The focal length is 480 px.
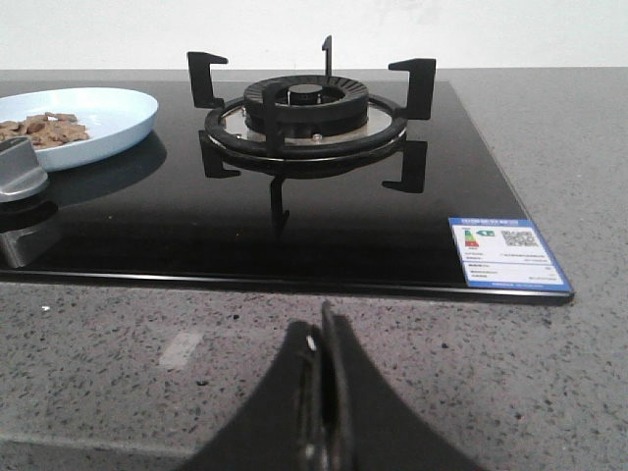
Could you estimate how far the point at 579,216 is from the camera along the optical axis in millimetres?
297

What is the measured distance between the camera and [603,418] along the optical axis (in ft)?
0.563

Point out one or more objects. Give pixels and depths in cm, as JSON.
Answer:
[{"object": "meat", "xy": [41, 130], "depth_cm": 41.6}, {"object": "blue energy label", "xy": [507, 252], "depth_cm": 25.0}, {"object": "plate", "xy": [109, 116], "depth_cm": 46.7}]

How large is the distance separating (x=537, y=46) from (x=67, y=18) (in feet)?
2.103

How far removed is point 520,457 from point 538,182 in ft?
0.755

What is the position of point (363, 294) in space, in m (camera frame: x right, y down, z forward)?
(0.025, 0.034, 0.232)

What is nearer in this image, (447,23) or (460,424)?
(460,424)

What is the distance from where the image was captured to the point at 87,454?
0.541 feet

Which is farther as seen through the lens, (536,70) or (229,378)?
(536,70)

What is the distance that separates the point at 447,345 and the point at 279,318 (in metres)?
0.075

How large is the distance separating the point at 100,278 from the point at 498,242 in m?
0.207

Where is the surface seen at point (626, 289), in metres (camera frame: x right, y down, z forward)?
(0.152, 0.032, 0.234)

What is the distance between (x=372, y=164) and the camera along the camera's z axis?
0.357 metres

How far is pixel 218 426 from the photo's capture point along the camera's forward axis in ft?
0.567

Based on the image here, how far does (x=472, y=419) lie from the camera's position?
0.173 metres

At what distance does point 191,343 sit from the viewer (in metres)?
0.209

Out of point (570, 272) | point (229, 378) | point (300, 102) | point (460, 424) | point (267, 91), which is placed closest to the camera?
point (460, 424)

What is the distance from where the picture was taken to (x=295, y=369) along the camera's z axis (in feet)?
0.289
